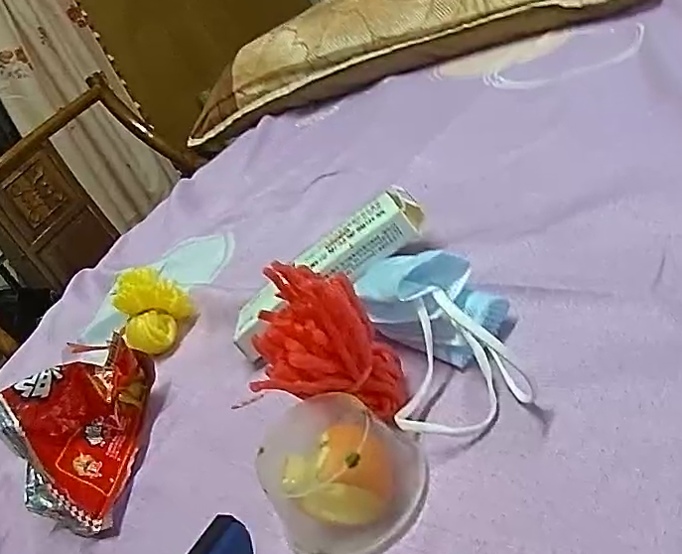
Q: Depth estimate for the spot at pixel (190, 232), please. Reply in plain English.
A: 0.554 m or so.
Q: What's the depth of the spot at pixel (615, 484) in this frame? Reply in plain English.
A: 0.154 m from the camera.
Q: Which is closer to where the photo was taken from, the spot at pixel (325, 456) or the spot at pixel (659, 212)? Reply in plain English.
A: The spot at pixel (325, 456) is closer to the camera.
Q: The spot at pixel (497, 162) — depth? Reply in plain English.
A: The camera is 0.359 m from the spot at pixel (497, 162).
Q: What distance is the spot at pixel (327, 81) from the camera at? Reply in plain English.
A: Roughly 0.698 m.
